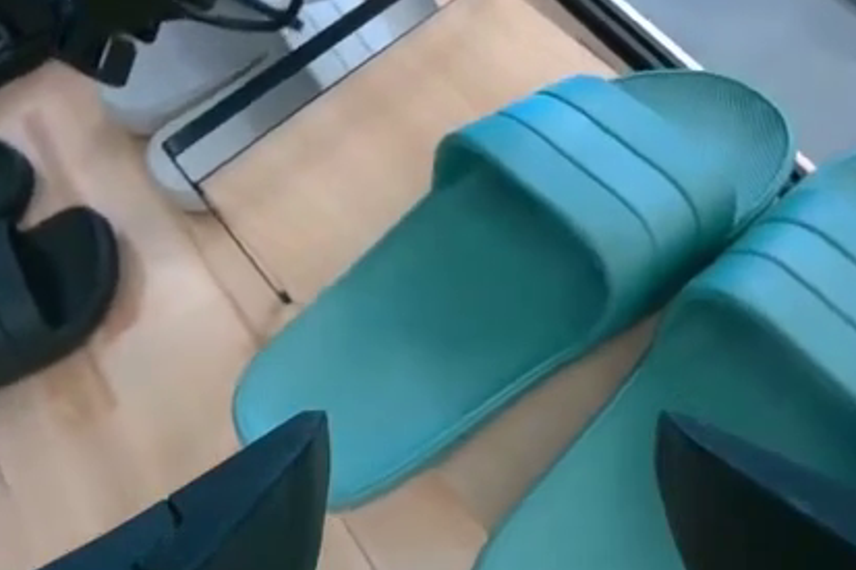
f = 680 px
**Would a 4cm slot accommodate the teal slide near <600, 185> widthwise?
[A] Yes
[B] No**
[B] No

